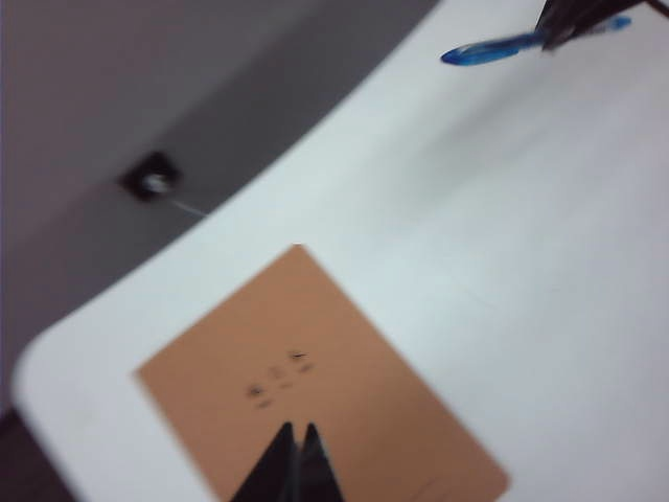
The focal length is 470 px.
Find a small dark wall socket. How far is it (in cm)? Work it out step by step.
Pixel: (154, 177)
Opposite edges: (133, 195), (171, 163)
Span in the image = √((171 - 133)² + (195 - 163)²) = 50 px
True span ≈ 8.7 cm
Depth = focal length × true span / span in the image = 470 × 8.7 / 50 = 81.8 cm
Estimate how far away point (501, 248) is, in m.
0.405
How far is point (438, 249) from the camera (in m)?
0.411
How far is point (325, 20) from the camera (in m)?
0.877
